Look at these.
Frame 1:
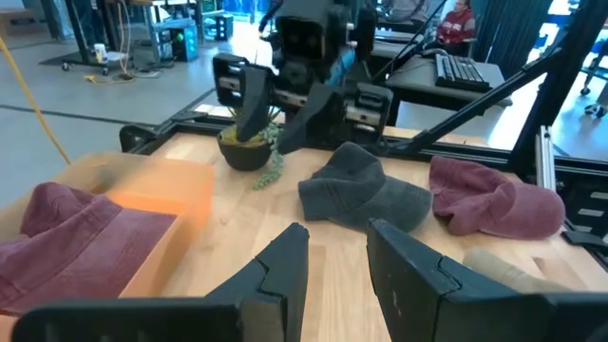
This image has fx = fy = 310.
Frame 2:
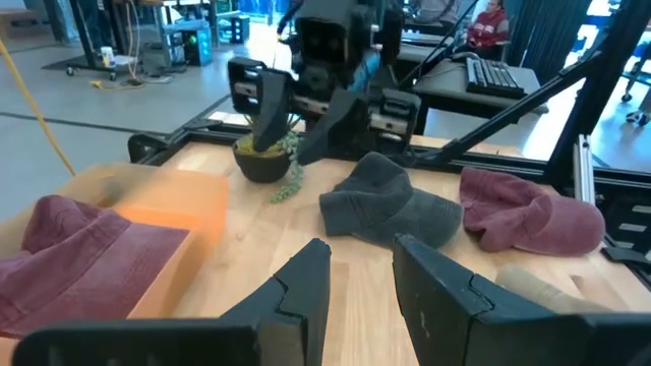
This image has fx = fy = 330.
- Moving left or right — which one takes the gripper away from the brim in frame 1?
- left
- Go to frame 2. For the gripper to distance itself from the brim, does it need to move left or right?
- left
